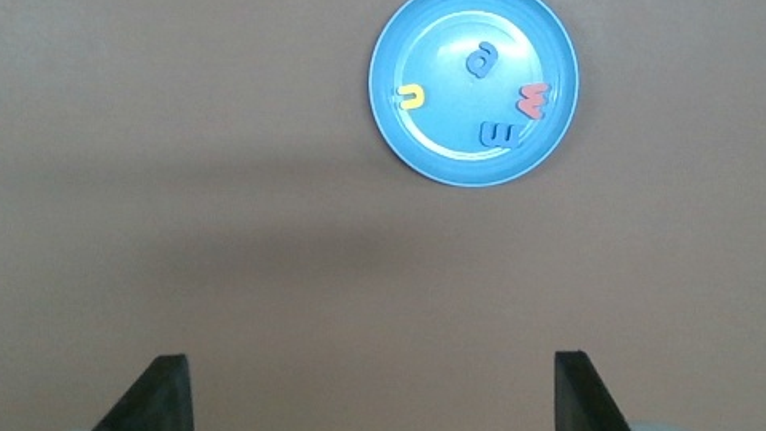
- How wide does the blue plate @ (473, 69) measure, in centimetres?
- 19.8 cm
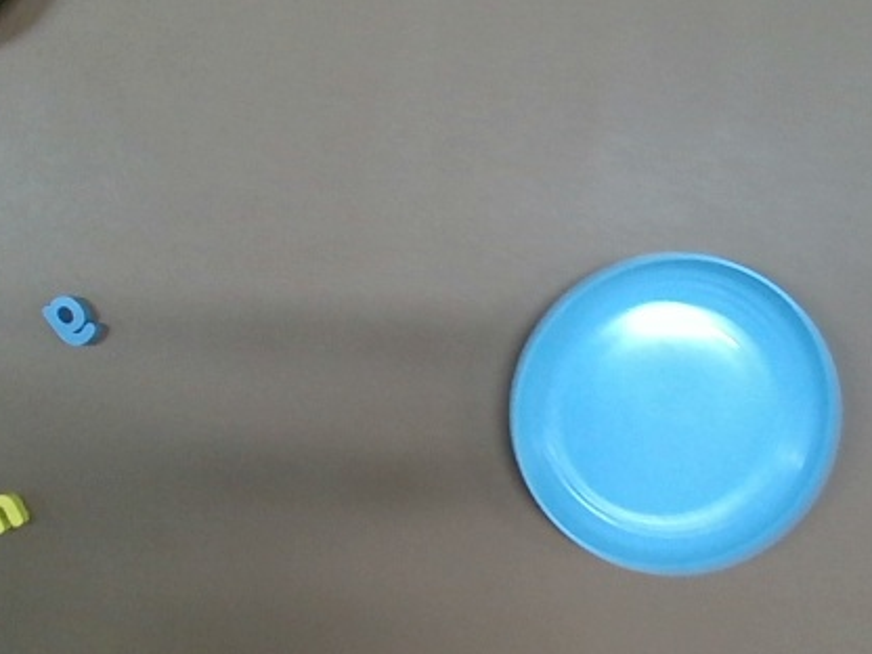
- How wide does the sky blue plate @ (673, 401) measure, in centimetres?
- 19.9 cm
